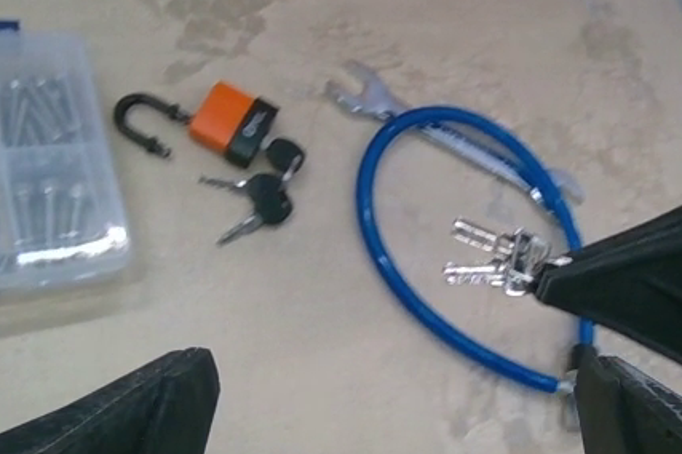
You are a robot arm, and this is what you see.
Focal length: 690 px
From the camera's view, is the claim 'the key at pixel [272, 207] is not left of the spanner at pixel [376, 103]' mistaken?
Yes.

If this photo were rotated 90 degrees counterclockwise, would the key at pixel [272, 207] be below or above the spanner at pixel [376, 103]?
Below.

In top-left-origin pixel coordinates, would checking whether the y of the key at pixel [272, 207] is below the y of the spanner at pixel [376, 103] numerically return true?
No.

